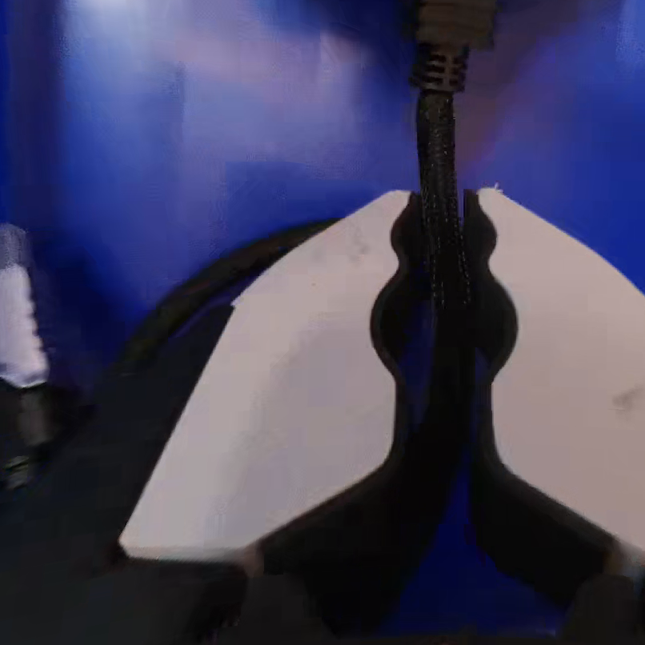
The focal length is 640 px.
Pixel [278, 10] and pixel [302, 347]: distance?
A. 23 cm
B. 6 cm
C. 12 cm
Answer: C
What's the camera depth reading for pixel [617, 574]?
A. 6 cm
B. 4 cm
Answer: A
How far is pixel [32, 33] located from pixel [617, 574]?
A. 93 cm
B. 53 cm
C. 30 cm
D. 17 cm
Answer: D
Need depth of pixel [32, 33] from the camera.
A. 4 cm
B. 17 cm
C. 8 cm
D. 34 cm
Answer: B
How far off is pixel [302, 347] from whoever took this picture?
A. 5 cm
B. 17 cm
C. 9 cm
Answer: C
Between pixel [238, 58] and pixel [574, 413], which is further from where the shot was taken?
A. pixel [238, 58]
B. pixel [574, 413]
Answer: A
